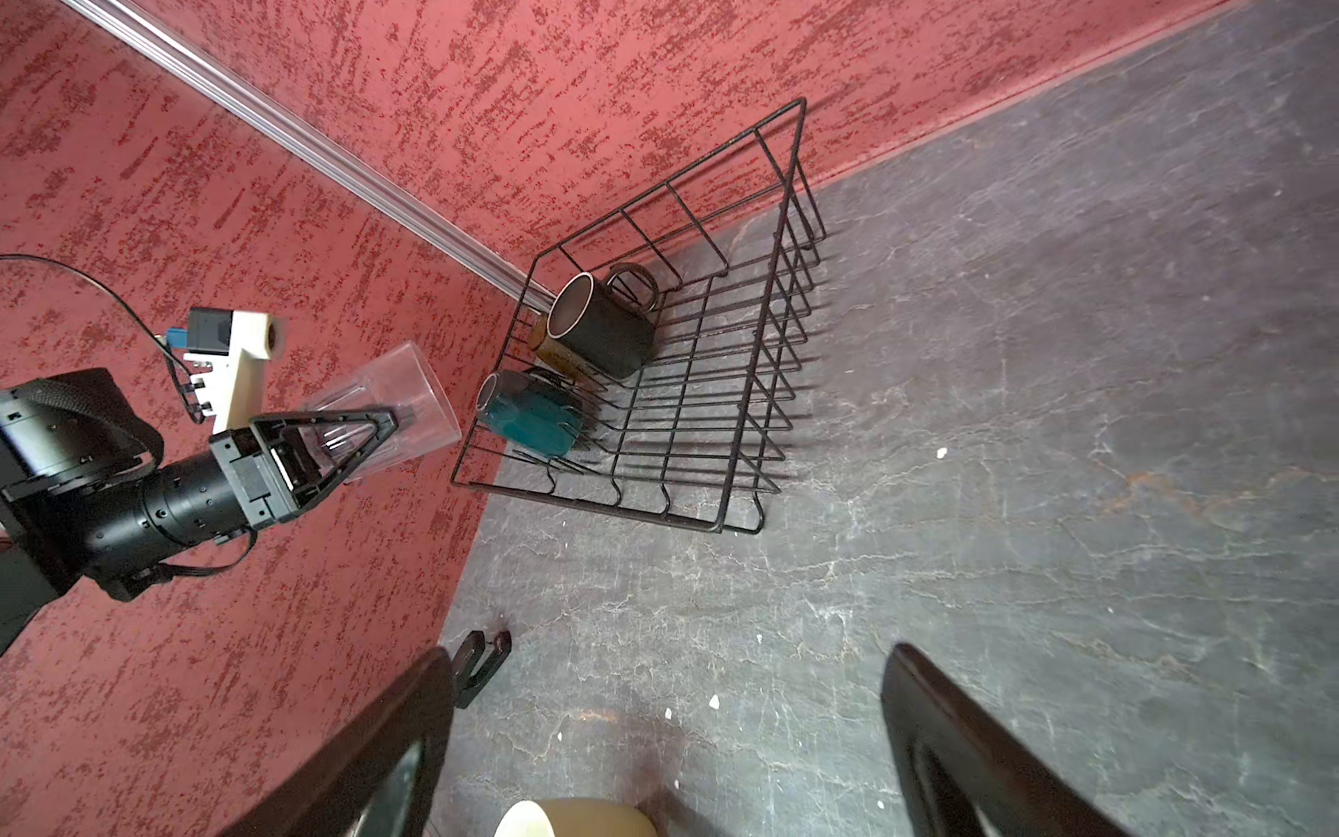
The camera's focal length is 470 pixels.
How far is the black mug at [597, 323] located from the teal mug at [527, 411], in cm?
Around 13.4 centimeters.

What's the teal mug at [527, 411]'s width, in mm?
I'd estimate 85 millimeters.

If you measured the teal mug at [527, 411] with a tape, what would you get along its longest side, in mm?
About 127 millimeters.

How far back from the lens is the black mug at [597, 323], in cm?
About 51.1 centimeters.

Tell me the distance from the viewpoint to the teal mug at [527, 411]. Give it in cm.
The camera is 55.7 centimeters from the teal mug at [527, 411].

